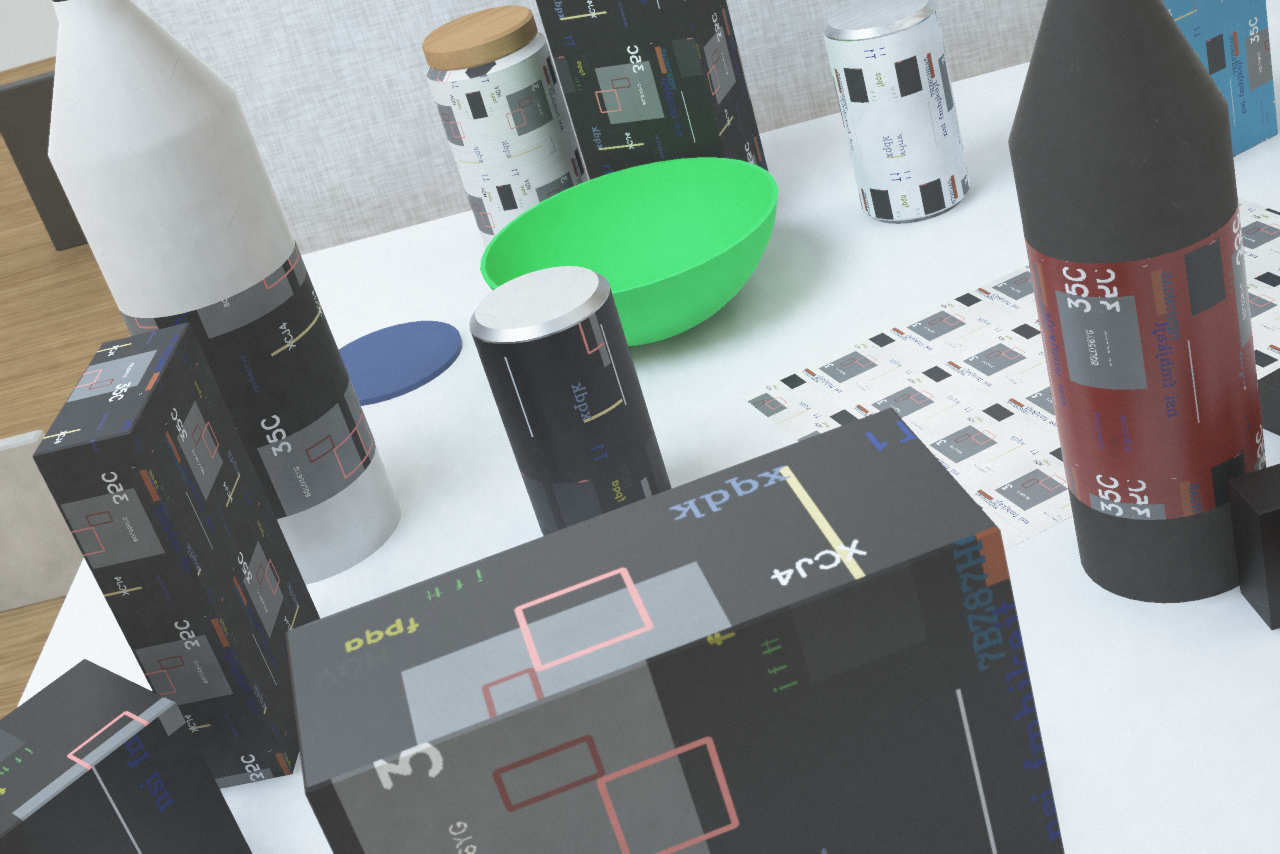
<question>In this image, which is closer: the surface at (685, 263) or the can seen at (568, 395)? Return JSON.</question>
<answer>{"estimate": "can seen at (568, 395)"}</answer>
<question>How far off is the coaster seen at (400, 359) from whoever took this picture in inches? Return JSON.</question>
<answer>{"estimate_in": 41.5}</answer>
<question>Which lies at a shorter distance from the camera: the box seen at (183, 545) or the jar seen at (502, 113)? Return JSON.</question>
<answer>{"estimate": "box"}</answer>
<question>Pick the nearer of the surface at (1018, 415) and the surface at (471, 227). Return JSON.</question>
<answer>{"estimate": "surface at (1018, 415)"}</answer>
